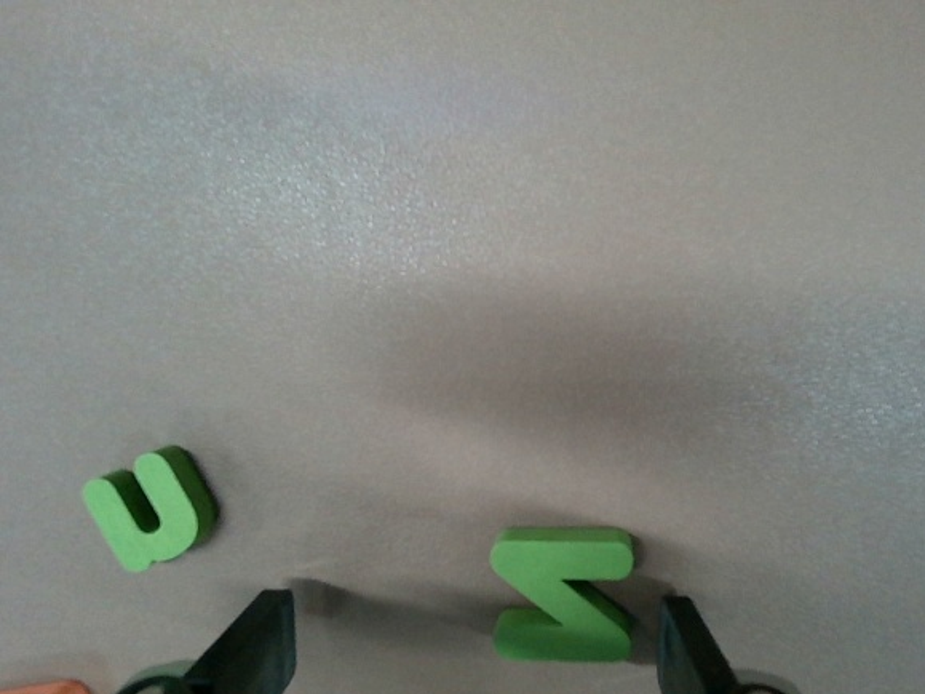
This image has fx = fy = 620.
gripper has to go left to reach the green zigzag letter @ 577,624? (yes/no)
No.
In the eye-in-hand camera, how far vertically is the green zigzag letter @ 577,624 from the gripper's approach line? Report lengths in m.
up: 0.011
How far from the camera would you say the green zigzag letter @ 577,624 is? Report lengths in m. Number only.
0.141
